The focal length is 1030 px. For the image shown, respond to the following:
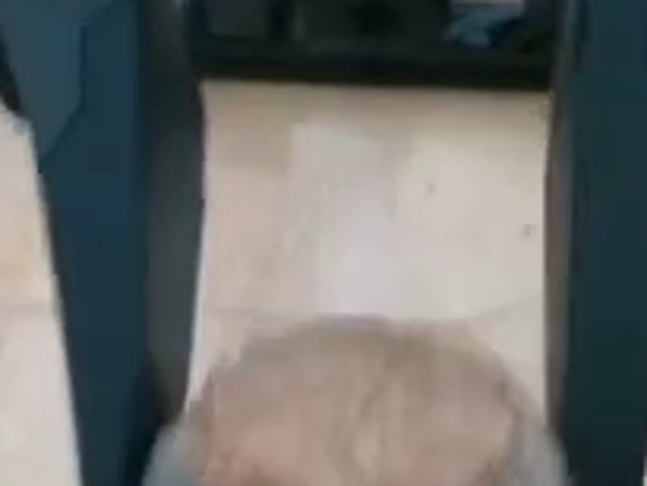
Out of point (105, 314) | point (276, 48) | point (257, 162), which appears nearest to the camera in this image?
point (105, 314)

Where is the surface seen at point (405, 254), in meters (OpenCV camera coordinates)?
(0.031, 0.005, 0.411)

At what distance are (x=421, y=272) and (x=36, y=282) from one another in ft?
0.485

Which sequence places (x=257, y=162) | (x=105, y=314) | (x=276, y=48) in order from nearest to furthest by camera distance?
1. (x=105, y=314)
2. (x=257, y=162)
3. (x=276, y=48)

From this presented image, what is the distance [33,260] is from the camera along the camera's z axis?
394mm

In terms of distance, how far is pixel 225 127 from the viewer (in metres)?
0.485

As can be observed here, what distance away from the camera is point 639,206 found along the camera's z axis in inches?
3.68

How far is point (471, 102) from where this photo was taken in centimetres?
51.6

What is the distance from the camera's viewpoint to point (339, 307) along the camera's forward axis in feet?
1.247

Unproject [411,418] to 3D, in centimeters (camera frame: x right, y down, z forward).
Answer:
(0.7, 1.5, 8.6)

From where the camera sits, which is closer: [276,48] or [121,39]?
[121,39]

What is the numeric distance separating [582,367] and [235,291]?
0.985 feet

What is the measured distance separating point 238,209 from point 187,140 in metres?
0.307

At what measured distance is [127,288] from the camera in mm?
95

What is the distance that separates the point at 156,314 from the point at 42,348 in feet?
0.881

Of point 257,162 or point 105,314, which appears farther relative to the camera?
point 257,162

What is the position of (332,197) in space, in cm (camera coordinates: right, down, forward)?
(0.3, -1.9, 44.1)

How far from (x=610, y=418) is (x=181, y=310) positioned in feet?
0.145

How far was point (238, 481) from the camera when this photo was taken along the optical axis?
0.267ft

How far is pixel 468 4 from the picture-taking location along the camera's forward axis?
1.841ft

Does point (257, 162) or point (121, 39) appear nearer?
point (121, 39)

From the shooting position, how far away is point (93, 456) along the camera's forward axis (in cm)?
9.3

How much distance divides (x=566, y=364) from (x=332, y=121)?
0.411 metres
